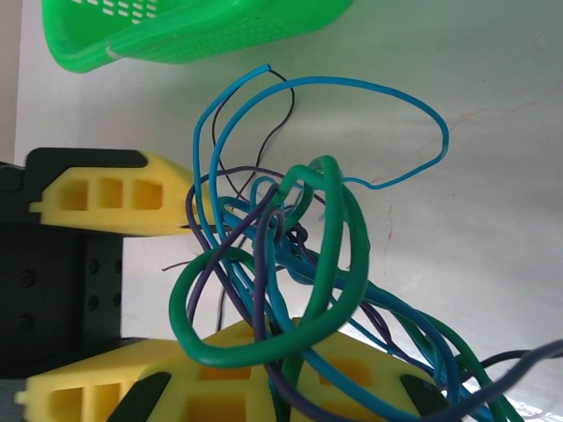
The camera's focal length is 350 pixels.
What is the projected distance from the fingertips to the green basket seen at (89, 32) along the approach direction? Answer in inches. 9.6
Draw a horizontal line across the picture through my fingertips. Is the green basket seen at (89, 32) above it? yes
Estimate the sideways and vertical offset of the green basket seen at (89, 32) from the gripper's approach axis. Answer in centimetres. 15.8 to the left, 7.7 up
